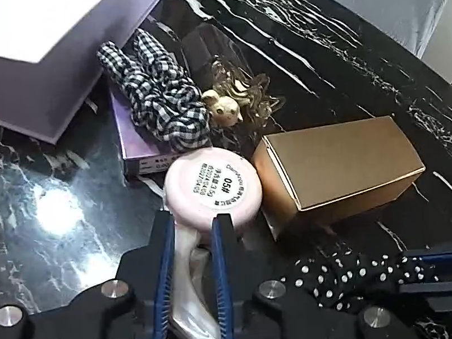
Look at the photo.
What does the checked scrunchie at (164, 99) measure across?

~1.4 inches.

